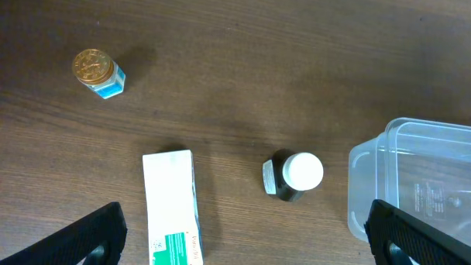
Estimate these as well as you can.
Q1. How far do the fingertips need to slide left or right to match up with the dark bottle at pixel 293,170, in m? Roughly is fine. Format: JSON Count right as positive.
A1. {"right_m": 0.04}

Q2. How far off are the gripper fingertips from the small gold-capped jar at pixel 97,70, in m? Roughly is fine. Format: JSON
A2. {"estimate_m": 0.25}

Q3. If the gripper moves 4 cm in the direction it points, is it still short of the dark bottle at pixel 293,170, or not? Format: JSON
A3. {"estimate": true}

